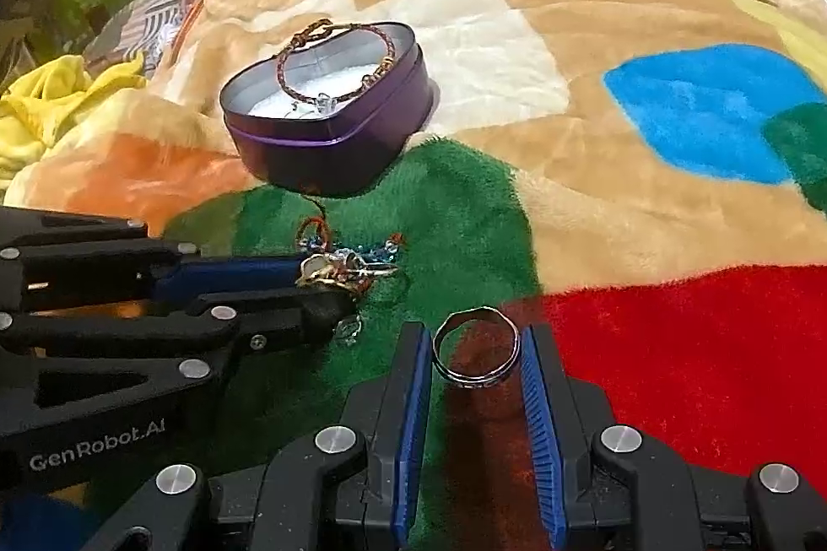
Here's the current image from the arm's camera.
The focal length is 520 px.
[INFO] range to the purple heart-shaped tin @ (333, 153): 0.192 m
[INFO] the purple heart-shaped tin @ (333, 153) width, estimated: 0.093 m
